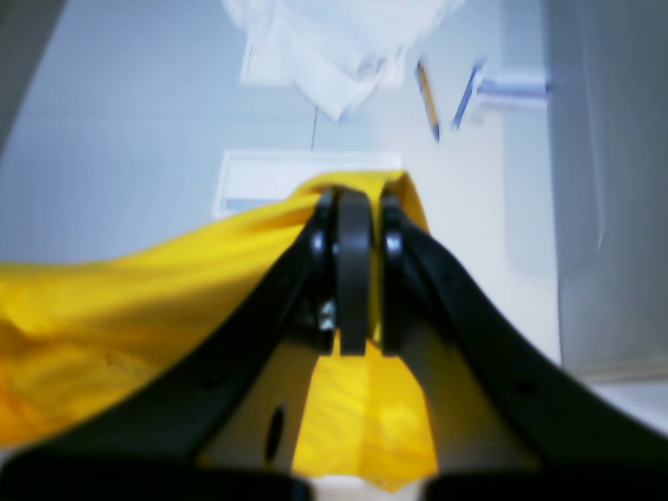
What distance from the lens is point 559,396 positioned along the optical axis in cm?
5.3

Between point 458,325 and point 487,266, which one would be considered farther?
point 487,266

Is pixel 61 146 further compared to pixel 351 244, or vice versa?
pixel 61 146

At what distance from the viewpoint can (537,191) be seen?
1.542 feet

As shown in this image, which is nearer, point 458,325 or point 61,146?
point 458,325

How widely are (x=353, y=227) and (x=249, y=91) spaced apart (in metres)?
0.545

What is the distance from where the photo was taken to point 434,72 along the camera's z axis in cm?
55.3

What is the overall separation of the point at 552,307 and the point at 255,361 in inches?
17.71

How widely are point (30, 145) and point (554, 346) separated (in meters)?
0.741

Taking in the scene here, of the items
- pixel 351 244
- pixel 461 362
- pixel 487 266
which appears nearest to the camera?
pixel 461 362

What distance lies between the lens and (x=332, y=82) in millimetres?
545

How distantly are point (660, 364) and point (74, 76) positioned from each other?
0.807 meters

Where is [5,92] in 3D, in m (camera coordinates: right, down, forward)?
(-0.496, -0.241, 0.617)

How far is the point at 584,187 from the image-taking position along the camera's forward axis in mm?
393

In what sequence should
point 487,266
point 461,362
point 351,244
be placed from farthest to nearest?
point 487,266, point 351,244, point 461,362

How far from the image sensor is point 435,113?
0.527m

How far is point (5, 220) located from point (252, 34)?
1.416 feet

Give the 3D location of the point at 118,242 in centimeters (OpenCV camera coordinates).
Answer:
(-27.0, -1.0, 50.6)

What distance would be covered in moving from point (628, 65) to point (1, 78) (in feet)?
2.786

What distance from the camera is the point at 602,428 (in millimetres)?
48

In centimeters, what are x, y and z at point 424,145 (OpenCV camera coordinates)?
(12.5, -14.3, 51.1)

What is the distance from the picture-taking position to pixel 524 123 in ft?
1.658

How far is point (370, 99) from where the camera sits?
546 mm
